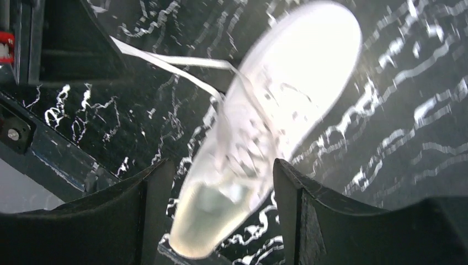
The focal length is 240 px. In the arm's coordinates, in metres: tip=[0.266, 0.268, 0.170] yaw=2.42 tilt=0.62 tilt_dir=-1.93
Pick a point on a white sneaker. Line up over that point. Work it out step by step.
White sneaker: at (288, 84)
Spot straight below the gripper: (243, 132)
Gap right in the image ≈ 0.037 m
Gap up in the image ≈ 0.040 m
Image right, in the arm's axes = (cos(yaw), sin(yaw)) = (cos(2.42), sin(2.42)) = (-0.751, 0.661)
Image up, in the arm's axes = (-sin(yaw), cos(yaw)) = (-0.661, -0.751)
Move = gap right * image right + gap up * image up = 0.037 * (-0.751, 0.661) + 0.040 * (-0.661, -0.751) = (-0.054, -0.006) m
Target = tip + move = (0.266, 0.268) + (-0.054, -0.006) = (0.212, 0.262) m
Length of the move = sqrt((-0.054)^2 + (-0.006)^2) = 0.054 m
Lined up before moving (within 0.02 m)? 0.054 >= 0.02, so no
